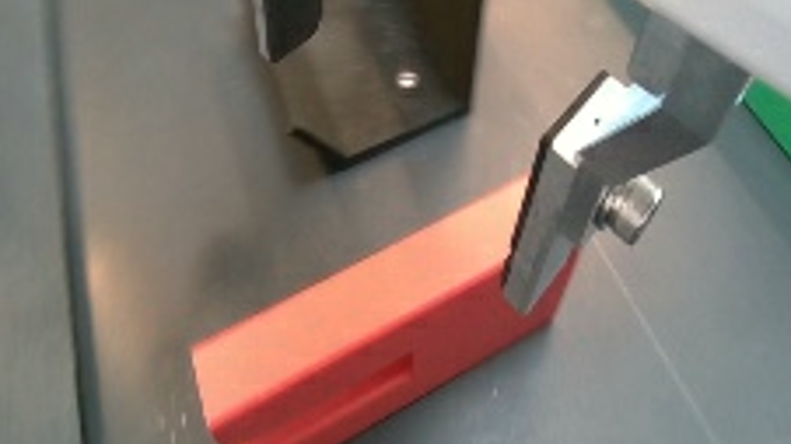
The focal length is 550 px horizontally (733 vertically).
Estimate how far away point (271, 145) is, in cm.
31.1
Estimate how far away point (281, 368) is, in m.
0.184
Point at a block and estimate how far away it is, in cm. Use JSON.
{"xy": [285, 386], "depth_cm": 18.2}
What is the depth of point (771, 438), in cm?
22.9
